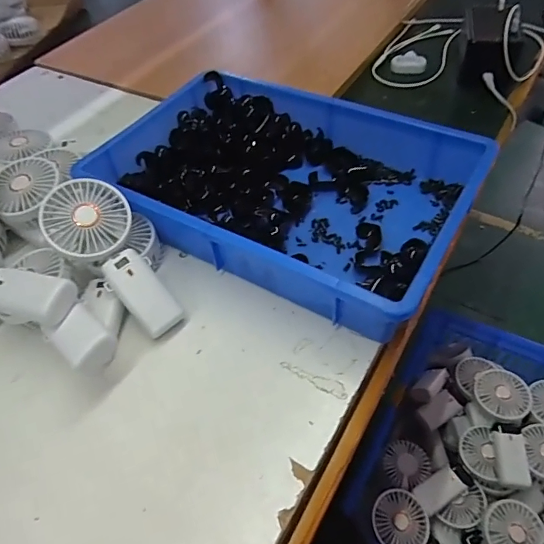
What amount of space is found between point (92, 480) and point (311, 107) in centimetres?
52.7

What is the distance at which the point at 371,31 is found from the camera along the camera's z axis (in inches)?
36.51

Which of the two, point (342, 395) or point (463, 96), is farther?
point (463, 96)

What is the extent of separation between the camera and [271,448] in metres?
0.399

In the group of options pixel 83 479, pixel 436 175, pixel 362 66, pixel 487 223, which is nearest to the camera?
pixel 83 479

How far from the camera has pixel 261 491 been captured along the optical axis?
1.236 feet

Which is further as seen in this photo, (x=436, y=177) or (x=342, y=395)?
(x=436, y=177)

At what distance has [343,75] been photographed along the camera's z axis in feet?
2.624

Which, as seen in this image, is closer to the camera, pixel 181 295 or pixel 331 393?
pixel 331 393

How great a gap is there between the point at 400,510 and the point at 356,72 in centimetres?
74.1

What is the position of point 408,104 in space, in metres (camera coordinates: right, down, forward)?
(0.235, -0.287, 0.788)

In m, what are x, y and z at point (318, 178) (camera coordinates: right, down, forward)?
(0.063, -0.126, 0.617)

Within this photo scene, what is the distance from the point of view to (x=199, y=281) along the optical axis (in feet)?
1.731

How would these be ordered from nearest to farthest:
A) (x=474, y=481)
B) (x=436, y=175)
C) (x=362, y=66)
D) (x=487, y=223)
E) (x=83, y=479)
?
(x=83, y=479) → (x=436, y=175) → (x=474, y=481) → (x=362, y=66) → (x=487, y=223)

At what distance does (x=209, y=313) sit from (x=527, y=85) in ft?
2.352

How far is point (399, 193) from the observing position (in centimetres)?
59.9

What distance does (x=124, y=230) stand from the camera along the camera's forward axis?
48.0 cm

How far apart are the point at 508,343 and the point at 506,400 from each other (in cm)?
21.5

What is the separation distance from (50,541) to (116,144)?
45.1 cm

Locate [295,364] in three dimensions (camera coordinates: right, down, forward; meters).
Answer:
(0.023, 0.091, 0.452)

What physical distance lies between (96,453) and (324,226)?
0.347 m

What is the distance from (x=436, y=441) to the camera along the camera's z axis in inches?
32.54

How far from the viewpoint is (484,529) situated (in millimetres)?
683
